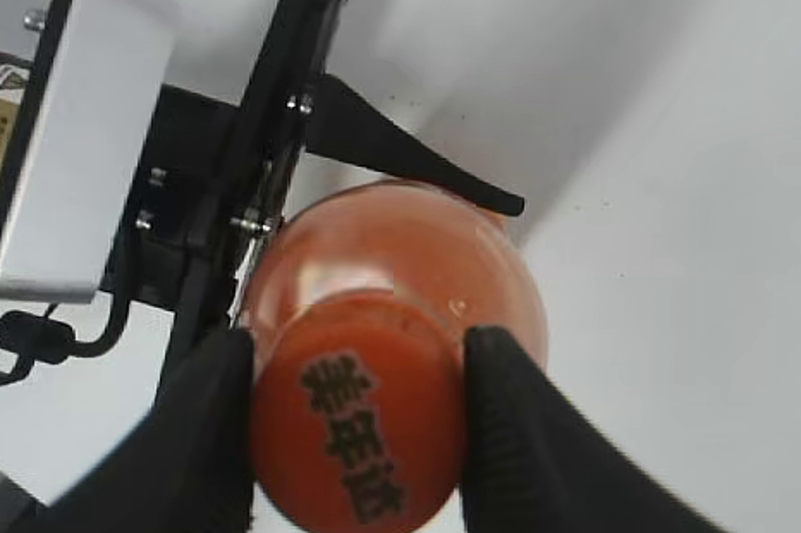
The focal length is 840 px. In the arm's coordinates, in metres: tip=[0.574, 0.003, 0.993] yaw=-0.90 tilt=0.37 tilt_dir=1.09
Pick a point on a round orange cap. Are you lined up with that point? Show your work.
Round orange cap: at (358, 439)
Going straight down, the gripper lands at: (362, 394)
Error right in the image ≈ 0.002 m
Error up in the image ≈ 0.000 m
Image right, in the arm's axes = (cos(yaw), sin(yaw)) = (cos(-0.90), sin(-0.90)) = (0.622, -0.783)
Image up, in the arm's axes = (-sin(yaw), cos(yaw)) = (0.783, 0.622)
Move = error right · image right + error up · image up = 0.002 · (0.622, -0.783) + 0.000 · (0.783, 0.622) = (0.001, -0.002) m
Goal = tip + move = (0.574, 0.003) + (0.001, -0.002) = (0.575, 0.001) m
Distance to move = √(0.001² + (-0.002)²) = 0.002 m
Lined up (within 0.02 m)? 0.002 < 0.02, so yes
